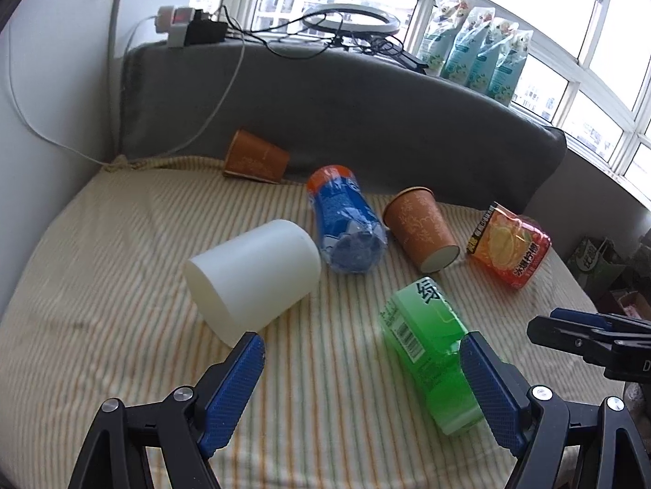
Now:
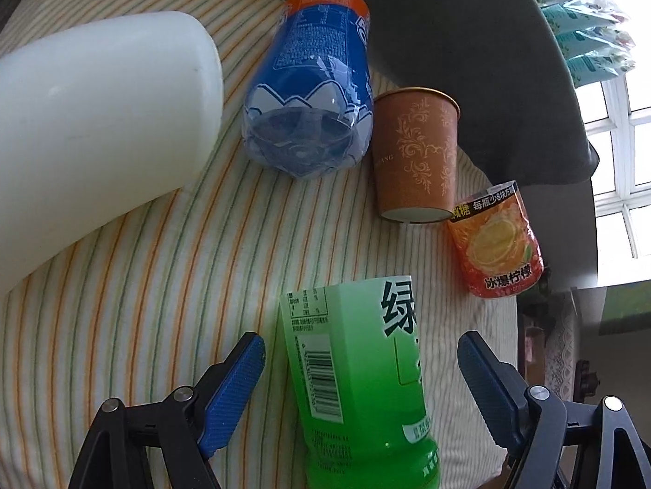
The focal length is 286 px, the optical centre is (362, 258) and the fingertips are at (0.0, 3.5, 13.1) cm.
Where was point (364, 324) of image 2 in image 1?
[411, 305]
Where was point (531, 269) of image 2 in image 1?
[537, 244]
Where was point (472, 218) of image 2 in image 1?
[480, 242]
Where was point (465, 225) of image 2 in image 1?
[480, 249]
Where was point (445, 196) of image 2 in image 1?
[443, 239]
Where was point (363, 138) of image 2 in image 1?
[381, 235]
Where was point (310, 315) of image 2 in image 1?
[391, 313]
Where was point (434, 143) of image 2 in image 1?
[422, 216]
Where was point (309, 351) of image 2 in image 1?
[398, 330]
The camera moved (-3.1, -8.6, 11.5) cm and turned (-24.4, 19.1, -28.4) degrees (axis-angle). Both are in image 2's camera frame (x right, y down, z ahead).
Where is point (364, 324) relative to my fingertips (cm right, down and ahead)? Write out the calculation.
In image 1: (411, 305)
Lens distortion: small
Without the rotation = (411, 305) rotated by (24.4, -19.1, 28.4) degrees = (319, 179)
Shift in y = 179 - 324 = -145 px
Pixels from centre = 179 - 258 = -79 px
Depth = (focal length · move down - pixels from centre · move ahead) / shift = (286 · (-8.6) - (-79) · 11.5) / (-145) = (-2459.6 - (-908.5)) / (-145) = -1551.1 / (-145) = 10.7 cm
Right of the camera = (x - centre x) · depth / focal length = (364 - 362) · 10.7 / 286 = 0.1 cm
Down from the camera = (y - centre y) · depth / focal length = (324 - 258) · 10.7 / 286 = 2.5 cm
Offset = (right, down, depth) - fingertips = (0.1, 2.5, 10.7) - (0.0, 3.5, 13.1) = (0.1, -1.0, -2.4) cm
Between the fingers? maybe
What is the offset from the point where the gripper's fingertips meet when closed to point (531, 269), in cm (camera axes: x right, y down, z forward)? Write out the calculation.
In image 1: (537, 244)
Lens distortion: noticeable, but triangulation still works here
Without the rotation = (537, 244) rotated by (24.4, -19.1, 28.4) degrees = (448, 187)
Shift in x = 448 - 531 = -83 px
Pixels from centre = 448 - 362 = 86 px
Depth = (focal length · move right - pixels from centre · move ahead) / shift = (286 · (-3.1) - 86 · 11.5) / (-83) = (-886.6 - 989) / (-83) = -1875.6 / (-83) = 22.6 cm
Right of the camera ≈ 15.2 cm
Down from the camera ≈ 1.0 cm
Offset = (right, down, depth) - fingertips = (15.2, 1.0, 22.6) - (0.0, 3.5, 13.1) = (15.2, -2.5, 9.5) cm
Between the fingers? no
